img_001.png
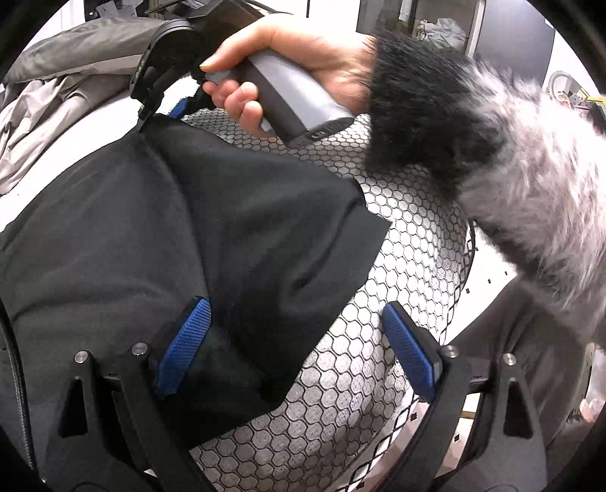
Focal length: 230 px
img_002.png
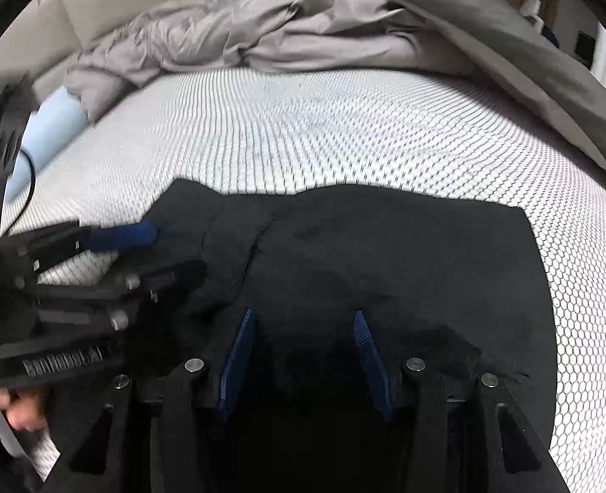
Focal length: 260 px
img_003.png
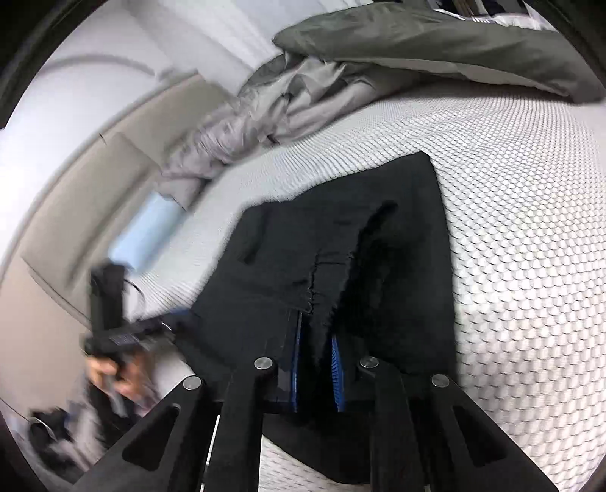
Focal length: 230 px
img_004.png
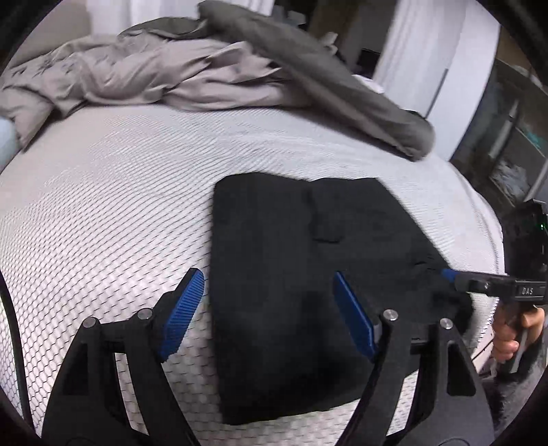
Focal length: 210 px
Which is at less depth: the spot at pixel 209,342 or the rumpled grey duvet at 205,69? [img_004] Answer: spot at pixel 209,342
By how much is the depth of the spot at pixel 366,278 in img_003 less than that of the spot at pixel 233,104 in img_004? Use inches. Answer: 14.6
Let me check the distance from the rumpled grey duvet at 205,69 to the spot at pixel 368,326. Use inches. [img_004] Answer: 25.6
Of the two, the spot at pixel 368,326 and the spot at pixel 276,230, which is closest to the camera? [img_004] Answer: spot at pixel 368,326
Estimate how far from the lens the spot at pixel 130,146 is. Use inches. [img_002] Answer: 12.4
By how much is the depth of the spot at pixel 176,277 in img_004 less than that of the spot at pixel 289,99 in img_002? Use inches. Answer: 5.9
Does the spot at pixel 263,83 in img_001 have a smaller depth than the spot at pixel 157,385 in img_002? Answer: no
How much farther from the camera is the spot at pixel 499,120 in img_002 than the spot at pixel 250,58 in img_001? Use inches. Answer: 7.3
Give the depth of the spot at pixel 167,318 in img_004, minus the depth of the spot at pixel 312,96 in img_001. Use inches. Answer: -1.9
